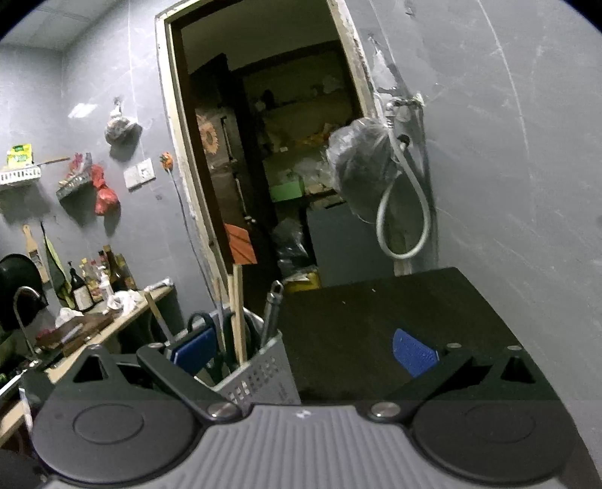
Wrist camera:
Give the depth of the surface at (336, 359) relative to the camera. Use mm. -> Close to 467 mm.
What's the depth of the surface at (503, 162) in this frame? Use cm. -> The surface at (503, 162) sits about 32.9 cm away.
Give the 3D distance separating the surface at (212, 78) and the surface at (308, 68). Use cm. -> I get 79.1 cm.
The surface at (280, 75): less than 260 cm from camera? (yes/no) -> Yes
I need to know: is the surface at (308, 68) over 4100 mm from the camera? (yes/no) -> No
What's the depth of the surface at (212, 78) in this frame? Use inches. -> Roughly 61.2 in from the viewpoint.
